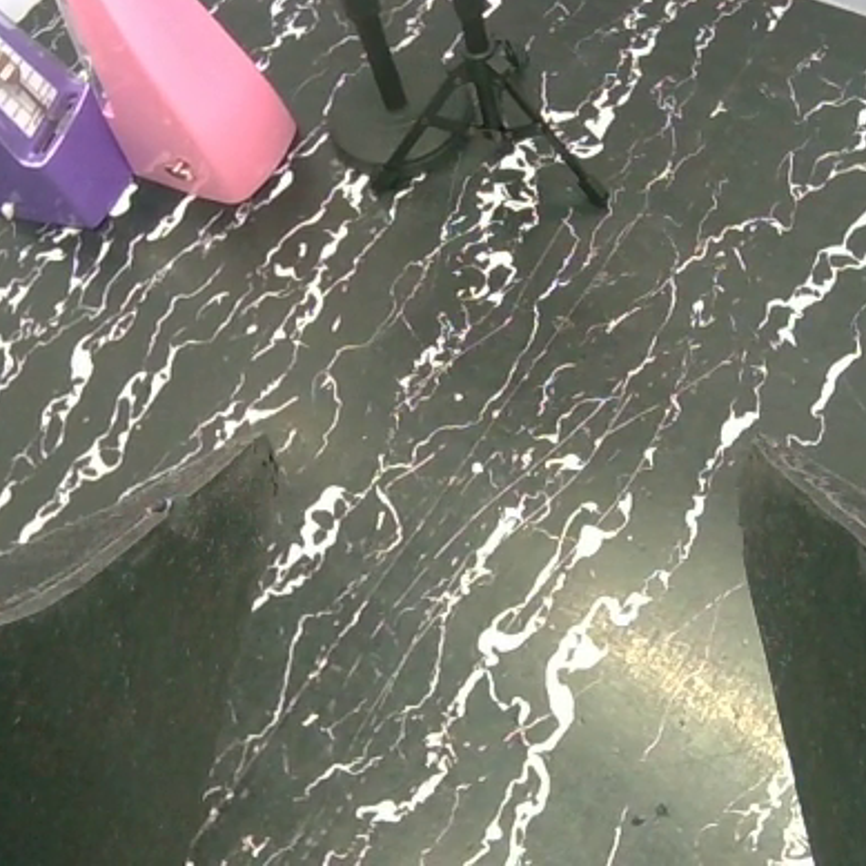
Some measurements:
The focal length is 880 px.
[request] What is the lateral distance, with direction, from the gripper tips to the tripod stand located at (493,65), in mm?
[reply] left: 11
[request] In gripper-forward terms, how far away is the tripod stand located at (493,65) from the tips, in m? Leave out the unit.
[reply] 0.411
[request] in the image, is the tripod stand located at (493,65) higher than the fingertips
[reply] yes
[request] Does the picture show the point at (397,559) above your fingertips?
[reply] no
